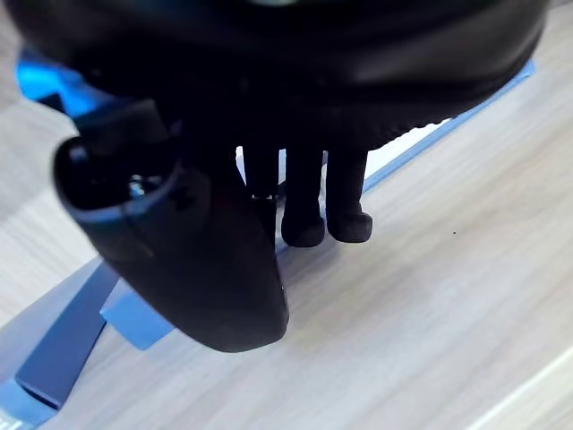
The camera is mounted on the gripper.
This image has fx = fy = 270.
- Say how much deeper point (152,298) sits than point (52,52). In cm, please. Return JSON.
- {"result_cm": 2.3}
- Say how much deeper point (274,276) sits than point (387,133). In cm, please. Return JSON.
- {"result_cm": 2.1}
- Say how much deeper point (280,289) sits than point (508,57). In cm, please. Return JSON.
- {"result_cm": 4.1}
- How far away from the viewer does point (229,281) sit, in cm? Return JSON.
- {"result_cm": 7.0}
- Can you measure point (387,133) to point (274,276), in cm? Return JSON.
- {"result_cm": 5.2}
